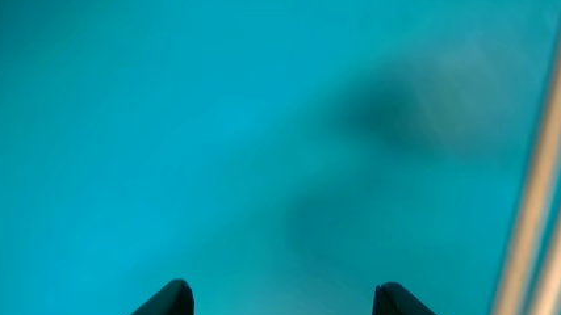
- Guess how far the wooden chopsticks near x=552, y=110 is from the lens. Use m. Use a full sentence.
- The camera is separated from the wooden chopsticks near x=552, y=110 by 0.150 m.
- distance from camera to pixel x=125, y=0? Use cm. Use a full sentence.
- Pixel x=125, y=0 sits 19.0 cm from the camera.
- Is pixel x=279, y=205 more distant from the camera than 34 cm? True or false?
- false
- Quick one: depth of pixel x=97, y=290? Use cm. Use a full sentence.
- The distance from the camera to pixel x=97, y=290 is 20.2 cm.
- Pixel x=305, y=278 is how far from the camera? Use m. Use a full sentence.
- The distance from the camera to pixel x=305, y=278 is 0.178 m.
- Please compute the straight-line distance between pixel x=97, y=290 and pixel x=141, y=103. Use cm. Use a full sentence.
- Measured in 3D, the distance from pixel x=97, y=290 to pixel x=141, y=103 is 9.1 cm.
